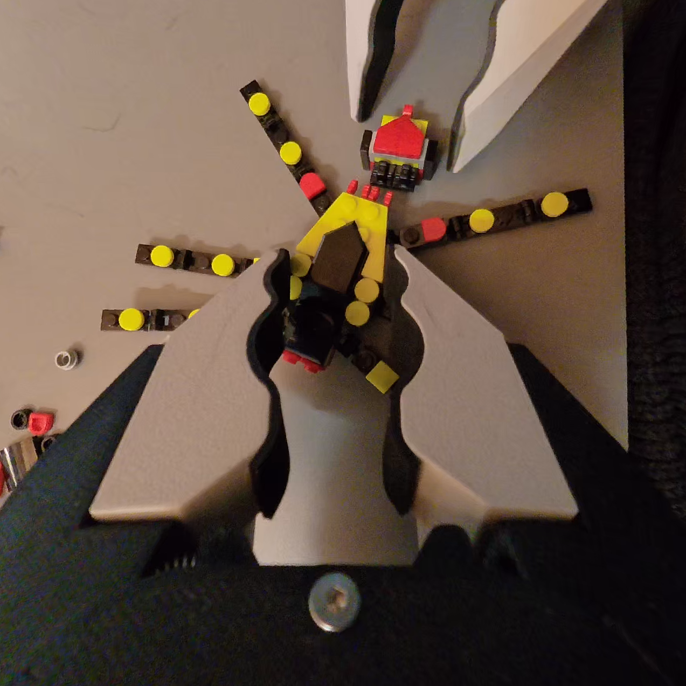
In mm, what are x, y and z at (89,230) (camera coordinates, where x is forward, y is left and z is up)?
(174, 104, 47)

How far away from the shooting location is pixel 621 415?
0.146 metres

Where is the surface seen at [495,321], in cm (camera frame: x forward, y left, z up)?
(15.3, -5.4, 0.9)

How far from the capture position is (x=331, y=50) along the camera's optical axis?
16.4 centimetres

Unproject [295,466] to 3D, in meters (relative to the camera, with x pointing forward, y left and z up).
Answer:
(0.160, 0.017, -0.043)

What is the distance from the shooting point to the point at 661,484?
143mm

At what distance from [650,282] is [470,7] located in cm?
12.3

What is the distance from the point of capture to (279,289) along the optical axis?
0.124m

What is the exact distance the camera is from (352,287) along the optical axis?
14.1cm

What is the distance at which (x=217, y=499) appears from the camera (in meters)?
0.068

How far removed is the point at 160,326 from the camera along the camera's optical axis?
0.518 feet

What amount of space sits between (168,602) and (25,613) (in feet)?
0.061

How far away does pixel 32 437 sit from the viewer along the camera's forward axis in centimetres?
16.9

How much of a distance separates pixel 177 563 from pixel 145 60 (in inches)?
7.73

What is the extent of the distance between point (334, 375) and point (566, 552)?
4.11 inches

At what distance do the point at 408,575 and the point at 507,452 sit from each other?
2.9cm

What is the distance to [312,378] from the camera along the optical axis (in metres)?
0.160
